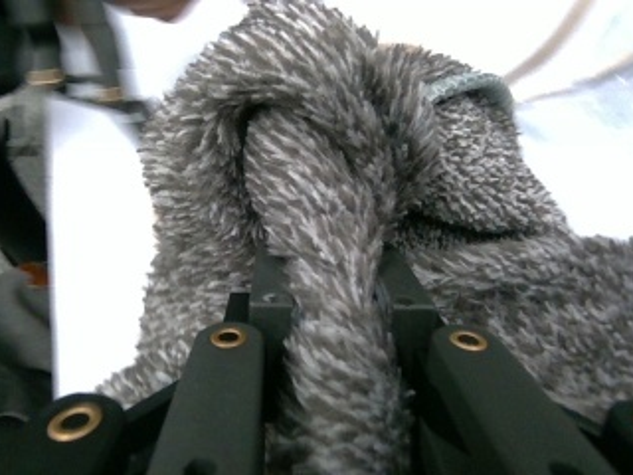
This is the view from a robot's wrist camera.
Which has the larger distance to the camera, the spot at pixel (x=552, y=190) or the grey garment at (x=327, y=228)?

The spot at pixel (x=552, y=190).

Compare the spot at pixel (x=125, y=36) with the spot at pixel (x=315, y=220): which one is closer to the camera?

The spot at pixel (x=315, y=220).

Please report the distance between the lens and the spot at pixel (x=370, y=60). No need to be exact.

Approximately 3 in.

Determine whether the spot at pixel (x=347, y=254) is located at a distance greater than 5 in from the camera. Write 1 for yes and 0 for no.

0

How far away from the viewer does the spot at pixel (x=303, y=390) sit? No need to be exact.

Approximately 3 in.

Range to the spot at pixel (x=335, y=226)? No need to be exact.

Approximately 3 in.

